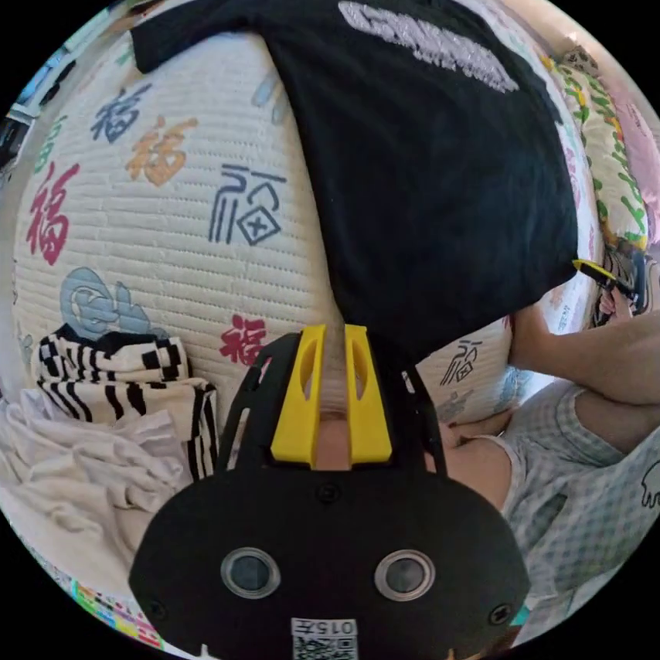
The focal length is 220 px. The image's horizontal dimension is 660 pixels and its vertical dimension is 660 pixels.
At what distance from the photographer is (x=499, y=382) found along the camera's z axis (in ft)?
1.151

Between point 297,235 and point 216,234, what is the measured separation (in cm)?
6.7

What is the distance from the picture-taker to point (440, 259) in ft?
0.646

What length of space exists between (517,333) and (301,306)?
1.291ft

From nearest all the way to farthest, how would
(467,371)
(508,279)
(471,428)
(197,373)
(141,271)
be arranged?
(141,271) → (197,373) → (508,279) → (467,371) → (471,428)

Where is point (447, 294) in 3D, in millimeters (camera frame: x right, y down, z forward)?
(127, -38, 211)

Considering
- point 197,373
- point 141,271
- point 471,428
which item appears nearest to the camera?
point 141,271

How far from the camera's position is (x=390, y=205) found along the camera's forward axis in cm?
16.9

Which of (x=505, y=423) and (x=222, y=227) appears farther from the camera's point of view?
(x=505, y=423)

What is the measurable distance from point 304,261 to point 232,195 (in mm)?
82

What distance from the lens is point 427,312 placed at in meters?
0.213

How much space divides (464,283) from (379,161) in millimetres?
157

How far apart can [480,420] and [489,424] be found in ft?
0.098

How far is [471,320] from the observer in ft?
0.769

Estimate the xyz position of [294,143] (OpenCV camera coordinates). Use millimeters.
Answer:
(-30, -154, 138)

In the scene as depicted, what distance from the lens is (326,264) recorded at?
18.0 centimetres

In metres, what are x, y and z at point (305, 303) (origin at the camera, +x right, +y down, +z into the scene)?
(-0.021, -0.023, 0.186)

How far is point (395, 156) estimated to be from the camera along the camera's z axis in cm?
15.4

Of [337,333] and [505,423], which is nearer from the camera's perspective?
[337,333]

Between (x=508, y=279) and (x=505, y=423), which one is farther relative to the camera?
(x=505, y=423)

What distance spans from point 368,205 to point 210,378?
0.217 meters

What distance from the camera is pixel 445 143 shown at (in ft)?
0.515

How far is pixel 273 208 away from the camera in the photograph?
0.153m
